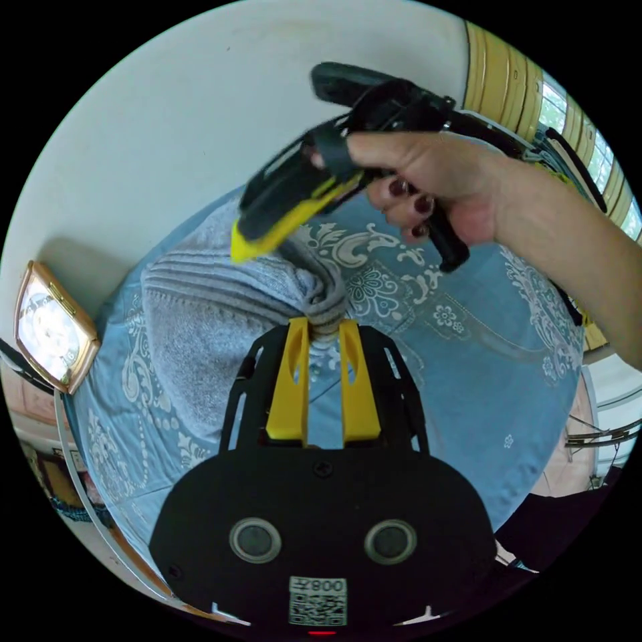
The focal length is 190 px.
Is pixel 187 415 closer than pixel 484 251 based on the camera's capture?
Yes

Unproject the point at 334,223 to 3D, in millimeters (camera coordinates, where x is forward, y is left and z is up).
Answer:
(373, -21, 225)

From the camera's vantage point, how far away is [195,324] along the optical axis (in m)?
0.203

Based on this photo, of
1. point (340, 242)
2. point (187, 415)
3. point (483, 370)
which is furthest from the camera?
point (340, 242)

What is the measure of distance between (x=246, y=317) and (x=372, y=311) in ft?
0.641

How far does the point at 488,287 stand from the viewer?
30.5 centimetres

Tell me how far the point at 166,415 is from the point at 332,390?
1.084ft

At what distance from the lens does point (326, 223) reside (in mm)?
375

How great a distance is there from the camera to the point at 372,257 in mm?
339

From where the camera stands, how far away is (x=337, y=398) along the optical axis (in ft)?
0.880

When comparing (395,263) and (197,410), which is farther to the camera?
(395,263)

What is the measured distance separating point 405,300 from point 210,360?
31.1 centimetres

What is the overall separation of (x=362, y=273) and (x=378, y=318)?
91 mm

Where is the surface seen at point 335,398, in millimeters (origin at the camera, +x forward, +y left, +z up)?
(269, -16, -107)

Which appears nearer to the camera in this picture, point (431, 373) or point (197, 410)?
point (197, 410)

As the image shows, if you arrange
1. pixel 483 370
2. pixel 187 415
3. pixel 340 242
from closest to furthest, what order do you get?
pixel 187 415 → pixel 483 370 → pixel 340 242

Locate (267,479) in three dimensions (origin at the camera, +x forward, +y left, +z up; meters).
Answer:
(0.043, 0.017, -0.045)

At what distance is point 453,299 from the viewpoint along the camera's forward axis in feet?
0.993

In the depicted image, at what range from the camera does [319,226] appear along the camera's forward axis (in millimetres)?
373

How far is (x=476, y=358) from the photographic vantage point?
266mm

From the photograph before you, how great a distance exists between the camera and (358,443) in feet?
0.202

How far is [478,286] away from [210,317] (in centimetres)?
47.8

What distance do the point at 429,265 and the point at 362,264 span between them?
13.9 centimetres
